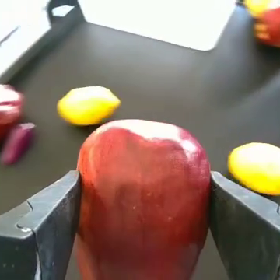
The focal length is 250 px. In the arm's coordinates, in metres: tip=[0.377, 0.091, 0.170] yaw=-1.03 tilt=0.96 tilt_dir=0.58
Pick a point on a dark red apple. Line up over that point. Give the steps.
Dark red apple: at (145, 190)
Where the gripper would land: (140, 186)
Gap right in the image ≈ 0.001 m
Gap up in the image ≈ -0.010 m
Image right, in the arm's axes = (cos(yaw), sin(yaw)) = (cos(-1.03), sin(-1.03)) = (0.515, -0.857)
Image up, in the arm's axes = (-sin(yaw), cos(yaw)) = (0.857, 0.515)
Move = gap right × image right + gap up × image up = 0.001 × (0.515, -0.857) + (-0.010) × (0.857, 0.515) = (-0.008, -0.006) m
Target = tip + move = (0.377, 0.091) + (-0.008, -0.006) = (0.369, 0.085) m
Length of the move = √((-0.008)² + (-0.006)²) = 0.010 m
Lined up already (within 0.02 m)? 0.010 < 0.02, so yes
